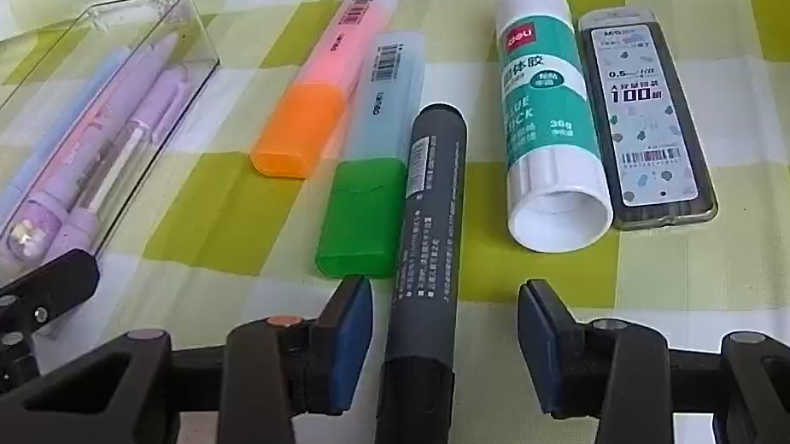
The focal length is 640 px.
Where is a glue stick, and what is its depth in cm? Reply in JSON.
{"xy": [558, 189], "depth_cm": 16.6}
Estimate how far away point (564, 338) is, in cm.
10.4
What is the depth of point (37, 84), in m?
0.344
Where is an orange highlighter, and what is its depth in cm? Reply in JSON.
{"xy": [302, 124], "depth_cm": 23.0}
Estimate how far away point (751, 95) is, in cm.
21.2
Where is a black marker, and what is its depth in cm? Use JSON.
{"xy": [417, 374], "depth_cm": 13.3}
